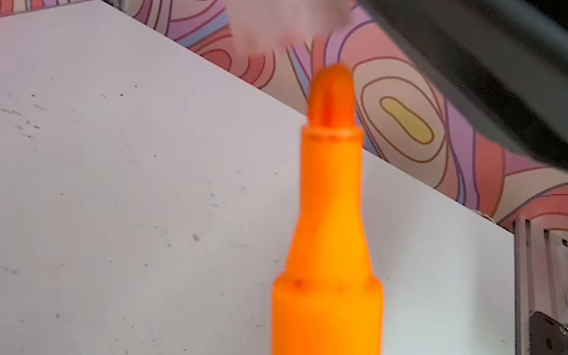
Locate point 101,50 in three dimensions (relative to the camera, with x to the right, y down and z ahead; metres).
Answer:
(-0.237, -0.155, 0.649)

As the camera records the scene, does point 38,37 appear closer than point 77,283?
No

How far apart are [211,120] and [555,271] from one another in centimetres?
48.2

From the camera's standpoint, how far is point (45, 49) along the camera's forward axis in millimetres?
603

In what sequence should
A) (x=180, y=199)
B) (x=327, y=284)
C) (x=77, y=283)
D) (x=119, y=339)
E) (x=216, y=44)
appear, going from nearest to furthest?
1. (x=327, y=284)
2. (x=119, y=339)
3. (x=77, y=283)
4. (x=180, y=199)
5. (x=216, y=44)

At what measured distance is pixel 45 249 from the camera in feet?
1.247

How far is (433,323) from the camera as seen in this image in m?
0.455

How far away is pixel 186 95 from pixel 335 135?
0.592 metres

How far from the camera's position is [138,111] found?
56.8 centimetres

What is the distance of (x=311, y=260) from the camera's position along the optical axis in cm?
6.2

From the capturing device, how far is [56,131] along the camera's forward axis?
493 mm

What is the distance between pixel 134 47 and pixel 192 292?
415 mm

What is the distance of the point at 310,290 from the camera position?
0.202ft

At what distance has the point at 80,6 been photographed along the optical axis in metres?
0.724

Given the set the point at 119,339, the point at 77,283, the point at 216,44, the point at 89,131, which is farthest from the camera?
the point at 216,44

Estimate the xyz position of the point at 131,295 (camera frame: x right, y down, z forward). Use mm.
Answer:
(-116, 86, 372)

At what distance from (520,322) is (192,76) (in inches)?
19.97

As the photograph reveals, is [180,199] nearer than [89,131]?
Yes

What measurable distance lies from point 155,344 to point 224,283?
0.081 meters

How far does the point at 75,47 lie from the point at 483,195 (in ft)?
1.971

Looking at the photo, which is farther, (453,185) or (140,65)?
(453,185)

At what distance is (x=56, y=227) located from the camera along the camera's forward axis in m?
0.400

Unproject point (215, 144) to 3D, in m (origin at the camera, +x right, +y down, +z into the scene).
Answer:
(-0.078, -0.035, 0.566)
